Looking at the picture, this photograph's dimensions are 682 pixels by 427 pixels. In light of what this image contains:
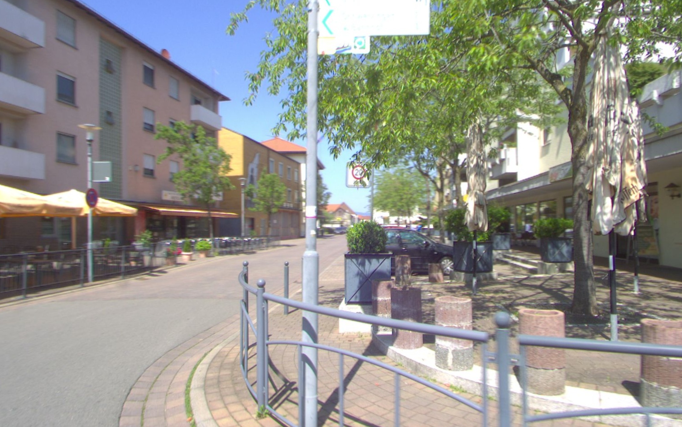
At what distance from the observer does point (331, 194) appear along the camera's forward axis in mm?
61619

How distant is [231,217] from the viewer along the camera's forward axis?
43050 millimetres

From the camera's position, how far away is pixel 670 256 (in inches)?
496

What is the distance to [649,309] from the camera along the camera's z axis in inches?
267

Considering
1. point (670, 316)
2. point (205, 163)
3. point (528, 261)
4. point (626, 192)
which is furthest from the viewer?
point (205, 163)

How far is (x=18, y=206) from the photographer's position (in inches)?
442

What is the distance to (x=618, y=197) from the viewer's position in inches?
193

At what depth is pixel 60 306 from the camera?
30.5 feet

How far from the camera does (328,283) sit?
12464mm

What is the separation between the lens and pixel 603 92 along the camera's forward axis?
4.97 m

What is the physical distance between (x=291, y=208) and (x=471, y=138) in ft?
159

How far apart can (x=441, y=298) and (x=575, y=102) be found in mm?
3750

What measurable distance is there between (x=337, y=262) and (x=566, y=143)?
1148 cm

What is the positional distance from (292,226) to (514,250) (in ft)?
130

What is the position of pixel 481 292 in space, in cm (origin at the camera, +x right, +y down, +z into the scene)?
(272, 148, 859)

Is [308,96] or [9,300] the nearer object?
[308,96]

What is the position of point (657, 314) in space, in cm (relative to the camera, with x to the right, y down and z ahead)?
(457, 141, 636)

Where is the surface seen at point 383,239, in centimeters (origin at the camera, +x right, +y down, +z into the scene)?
(60, 36, 635)

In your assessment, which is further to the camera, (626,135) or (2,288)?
(2,288)

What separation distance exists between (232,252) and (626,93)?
2264cm

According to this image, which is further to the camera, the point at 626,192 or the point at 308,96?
the point at 626,192

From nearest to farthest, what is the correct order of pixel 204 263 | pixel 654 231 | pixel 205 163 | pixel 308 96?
pixel 308 96
pixel 654 231
pixel 204 263
pixel 205 163

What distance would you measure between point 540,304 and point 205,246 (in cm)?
1855
